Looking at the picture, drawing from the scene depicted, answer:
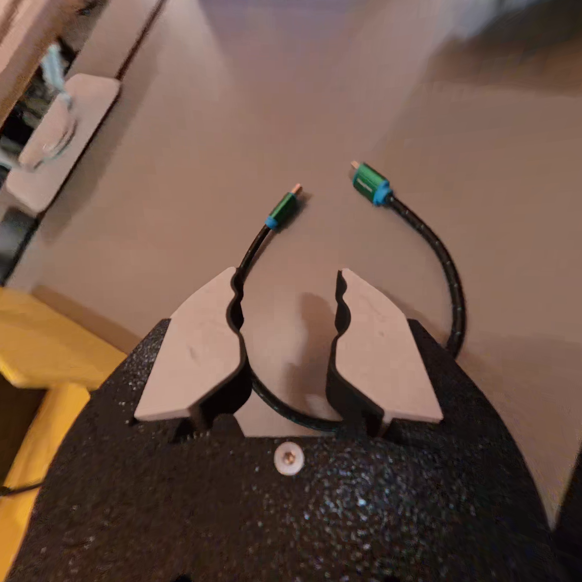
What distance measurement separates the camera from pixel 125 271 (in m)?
0.27

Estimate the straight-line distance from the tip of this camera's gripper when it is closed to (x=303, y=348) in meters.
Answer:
0.07

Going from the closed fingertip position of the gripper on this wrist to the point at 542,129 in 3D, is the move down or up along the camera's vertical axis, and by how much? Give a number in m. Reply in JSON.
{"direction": "up", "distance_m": 0.096}

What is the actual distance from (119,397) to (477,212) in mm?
212

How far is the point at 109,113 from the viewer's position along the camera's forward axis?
0.36m

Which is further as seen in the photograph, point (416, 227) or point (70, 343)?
point (70, 343)

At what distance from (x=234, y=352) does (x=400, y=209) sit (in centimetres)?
15.2

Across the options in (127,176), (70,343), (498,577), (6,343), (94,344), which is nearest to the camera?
(498,577)

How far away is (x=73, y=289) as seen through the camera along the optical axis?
0.29m

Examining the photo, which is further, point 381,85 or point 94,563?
point 381,85

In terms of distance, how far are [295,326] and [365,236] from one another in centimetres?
8.7

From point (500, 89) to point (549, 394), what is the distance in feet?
0.68

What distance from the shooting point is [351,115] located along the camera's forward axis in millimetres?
215

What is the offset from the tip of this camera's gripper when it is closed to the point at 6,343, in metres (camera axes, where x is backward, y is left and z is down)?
(-0.011, 0.179, 0.044)

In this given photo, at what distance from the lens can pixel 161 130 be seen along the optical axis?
0.30m

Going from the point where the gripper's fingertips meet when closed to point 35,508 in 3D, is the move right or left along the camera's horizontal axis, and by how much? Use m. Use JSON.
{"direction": "left", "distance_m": 0.047}

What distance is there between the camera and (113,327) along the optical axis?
0.834 feet

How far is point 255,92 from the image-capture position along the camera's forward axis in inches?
10.37

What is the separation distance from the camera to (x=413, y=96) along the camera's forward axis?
199mm

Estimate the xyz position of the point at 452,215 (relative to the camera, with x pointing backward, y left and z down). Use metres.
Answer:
(-0.168, -0.111, -0.052)

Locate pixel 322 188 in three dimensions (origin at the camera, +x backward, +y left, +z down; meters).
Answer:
(-0.208, -0.027, -0.088)

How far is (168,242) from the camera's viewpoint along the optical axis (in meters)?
0.26

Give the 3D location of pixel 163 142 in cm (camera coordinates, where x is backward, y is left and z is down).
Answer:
(-29.7, 15.5, -18.1)

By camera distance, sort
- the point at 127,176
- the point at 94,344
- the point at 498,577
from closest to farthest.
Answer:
the point at 498,577 < the point at 94,344 < the point at 127,176

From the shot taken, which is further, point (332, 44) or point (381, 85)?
point (332, 44)

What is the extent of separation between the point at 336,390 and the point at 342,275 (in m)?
0.06

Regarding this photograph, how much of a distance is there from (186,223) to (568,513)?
0.33m
